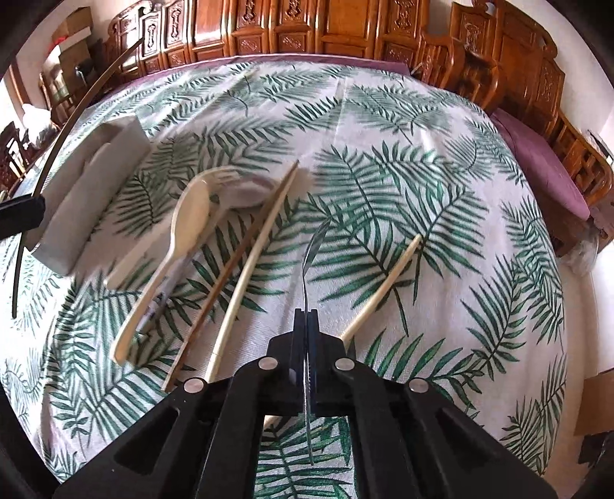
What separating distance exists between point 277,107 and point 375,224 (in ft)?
0.711

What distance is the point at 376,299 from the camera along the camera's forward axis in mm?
145

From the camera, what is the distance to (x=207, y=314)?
5.60 inches

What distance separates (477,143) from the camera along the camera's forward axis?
9.80 inches

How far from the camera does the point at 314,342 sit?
93mm

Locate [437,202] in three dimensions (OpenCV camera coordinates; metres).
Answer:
(0.121, -0.052, 0.187)

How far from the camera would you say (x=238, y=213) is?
0.181 meters

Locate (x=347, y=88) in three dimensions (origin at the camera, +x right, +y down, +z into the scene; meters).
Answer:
(0.067, -0.273, 0.302)

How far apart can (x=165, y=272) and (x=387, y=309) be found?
6.08 inches

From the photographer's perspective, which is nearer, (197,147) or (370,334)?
(370,334)

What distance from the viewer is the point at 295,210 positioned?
0.182 meters

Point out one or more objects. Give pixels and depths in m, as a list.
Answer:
- white fork [226, 177]: 0.183 m
- pale chopstick [250, 269]: 0.155 m
- leaf-print tablecloth [384, 154]: 0.218 m
- brown chopstick [221, 279]: 0.151 m
- metal spoon [313, 250]: 0.165 m
- white spoon [188, 223]: 0.157 m

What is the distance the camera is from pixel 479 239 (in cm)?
17.1

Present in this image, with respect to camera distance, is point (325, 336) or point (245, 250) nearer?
point (325, 336)

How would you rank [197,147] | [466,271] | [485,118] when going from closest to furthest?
[466,271], [197,147], [485,118]

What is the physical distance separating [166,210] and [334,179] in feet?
0.506

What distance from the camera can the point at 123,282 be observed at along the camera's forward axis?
6.00 inches

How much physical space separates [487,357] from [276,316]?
0.515ft
